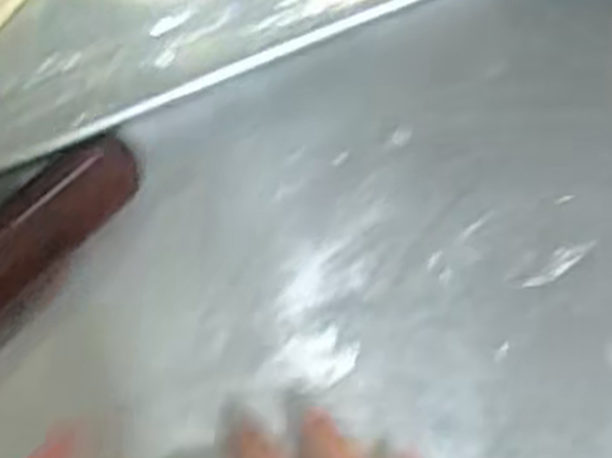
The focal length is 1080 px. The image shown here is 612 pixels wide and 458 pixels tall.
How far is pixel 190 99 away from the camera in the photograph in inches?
21.48

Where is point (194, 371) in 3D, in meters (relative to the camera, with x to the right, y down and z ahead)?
(-0.054, 0.070, 0.526)

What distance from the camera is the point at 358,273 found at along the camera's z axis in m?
0.550

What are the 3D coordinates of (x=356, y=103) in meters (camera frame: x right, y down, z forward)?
(0.026, -0.065, 0.566)

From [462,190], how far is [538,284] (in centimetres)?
6.0

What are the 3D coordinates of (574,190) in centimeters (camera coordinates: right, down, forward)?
(13.7, -2.0, 58.4)

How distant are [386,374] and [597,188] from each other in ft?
0.499

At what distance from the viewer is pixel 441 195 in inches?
22.40

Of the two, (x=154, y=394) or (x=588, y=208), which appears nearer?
(x=154, y=394)

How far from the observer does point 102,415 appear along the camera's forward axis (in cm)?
51.3

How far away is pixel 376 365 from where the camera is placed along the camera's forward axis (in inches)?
21.18

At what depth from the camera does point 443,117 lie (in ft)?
1.882

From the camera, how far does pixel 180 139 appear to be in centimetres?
54.1

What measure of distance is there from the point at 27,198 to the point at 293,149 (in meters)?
0.138

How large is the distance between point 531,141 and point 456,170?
0.142ft

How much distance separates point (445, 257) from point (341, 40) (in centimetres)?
12.4

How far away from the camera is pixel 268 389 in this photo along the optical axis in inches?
20.80

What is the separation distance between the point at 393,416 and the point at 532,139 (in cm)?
16.5

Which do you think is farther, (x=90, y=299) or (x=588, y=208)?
(x=588, y=208)

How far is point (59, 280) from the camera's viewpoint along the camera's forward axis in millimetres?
517

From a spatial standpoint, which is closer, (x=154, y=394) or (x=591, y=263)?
(x=154, y=394)
